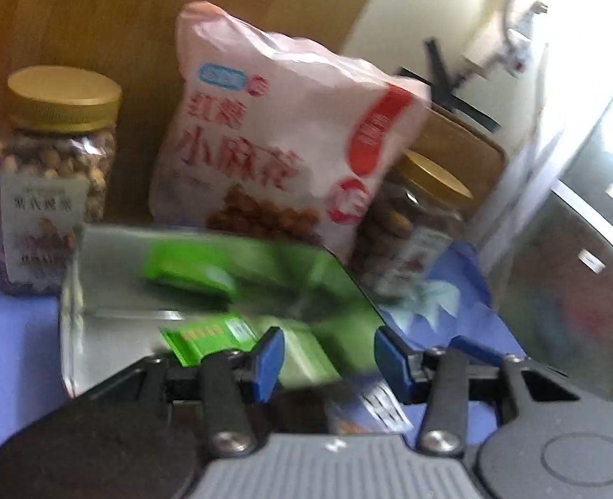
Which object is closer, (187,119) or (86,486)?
(86,486)

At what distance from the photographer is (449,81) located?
0.365m

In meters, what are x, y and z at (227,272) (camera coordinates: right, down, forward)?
(-0.060, 0.017, 0.266)

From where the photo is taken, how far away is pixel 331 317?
0.284 metres

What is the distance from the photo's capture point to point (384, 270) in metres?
0.376

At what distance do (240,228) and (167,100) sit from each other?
126 mm

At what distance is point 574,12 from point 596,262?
420mm

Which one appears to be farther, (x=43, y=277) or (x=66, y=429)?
(x=43, y=277)

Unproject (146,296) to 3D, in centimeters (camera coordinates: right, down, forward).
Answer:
(-12.0, 3.5, 24.4)

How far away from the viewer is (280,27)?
0.260 meters

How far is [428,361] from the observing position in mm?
99

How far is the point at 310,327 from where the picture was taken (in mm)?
304

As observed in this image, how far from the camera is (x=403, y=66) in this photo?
1.100 feet

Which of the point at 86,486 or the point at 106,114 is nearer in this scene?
the point at 86,486

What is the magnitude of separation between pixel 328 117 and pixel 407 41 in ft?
0.498

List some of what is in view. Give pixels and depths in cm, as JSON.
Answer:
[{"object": "metal tin", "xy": [71, 306], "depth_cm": 15.3}, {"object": "pink snack bag", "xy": [279, 140], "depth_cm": 25.6}]

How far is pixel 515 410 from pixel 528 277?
22.32 inches

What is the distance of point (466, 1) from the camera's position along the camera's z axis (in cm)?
29.8
